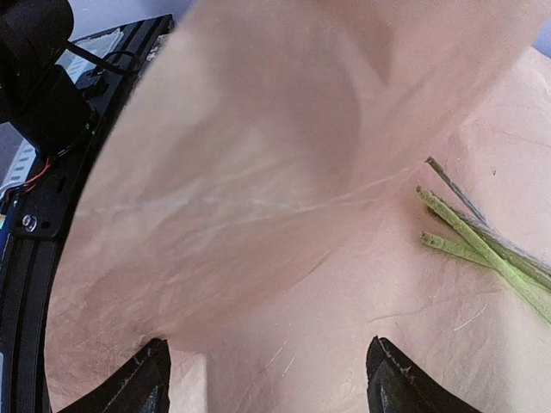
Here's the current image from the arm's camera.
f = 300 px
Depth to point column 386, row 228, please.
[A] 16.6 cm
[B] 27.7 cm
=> A
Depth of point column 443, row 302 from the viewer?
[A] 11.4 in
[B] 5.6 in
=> B
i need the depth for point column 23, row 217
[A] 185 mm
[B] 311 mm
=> A
